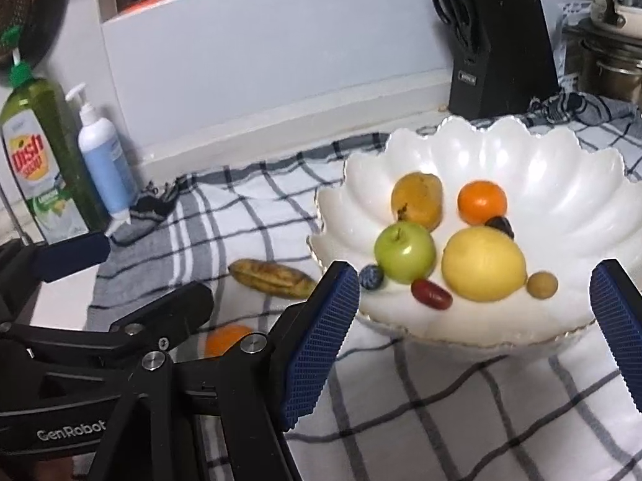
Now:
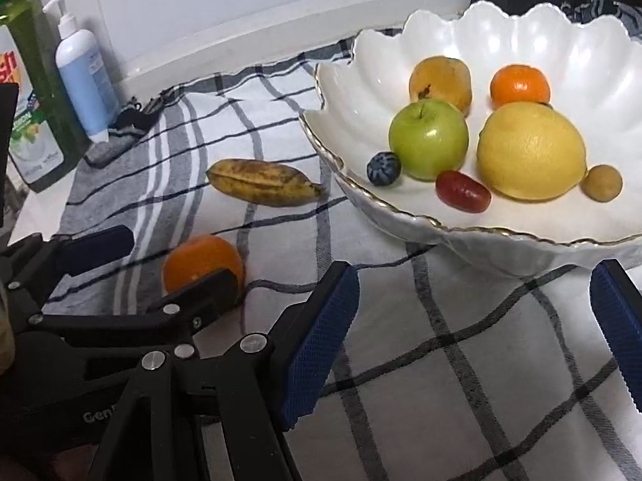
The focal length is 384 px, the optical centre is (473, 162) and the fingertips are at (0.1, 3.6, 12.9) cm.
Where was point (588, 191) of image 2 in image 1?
[531, 291]
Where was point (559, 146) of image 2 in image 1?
[503, 264]
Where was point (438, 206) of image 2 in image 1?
[412, 305]
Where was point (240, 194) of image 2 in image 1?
[258, 288]
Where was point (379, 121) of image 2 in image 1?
[367, 233]
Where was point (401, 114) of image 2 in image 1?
[383, 235]
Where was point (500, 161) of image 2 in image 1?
[457, 275]
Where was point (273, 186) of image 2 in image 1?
[286, 286]
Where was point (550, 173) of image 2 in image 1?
[495, 284]
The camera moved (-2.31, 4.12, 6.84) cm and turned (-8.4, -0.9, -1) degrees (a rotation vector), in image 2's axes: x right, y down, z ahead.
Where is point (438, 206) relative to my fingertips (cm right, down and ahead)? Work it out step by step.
Match in image 1: (412, 305)
Lens distortion: too large to triangulate
Depth by eye ≈ 21.9 cm
Right of the camera = (x - centre x) × depth / focal length = (438 - 473) × 21.9 / 384 = -2.0 cm
Down from the camera = (y - centre y) × depth / focal length = (206 - 162) × 21.9 / 384 = 2.5 cm
Offset = (right, down, depth) - fingertips = (-2.0, 2.5, 21.9) - (0.1, 3.6, 12.9) = (-2.1, -1.1, 9.0) cm
Between the fingers? no
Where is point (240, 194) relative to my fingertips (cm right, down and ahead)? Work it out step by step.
Match in image 1: (258, 288)
Lens distortion: too large to triangulate
Depth by eye ≈ 22.2 cm
Right of the camera ≈ -15.6 cm
Down from the camera ≈ 2.2 cm
Offset = (right, down, depth) - fingertips = (-15.6, 2.2, 22.2) - (0.1, 3.6, 12.9) = (-15.7, -1.4, 9.3) cm
Between the fingers? no
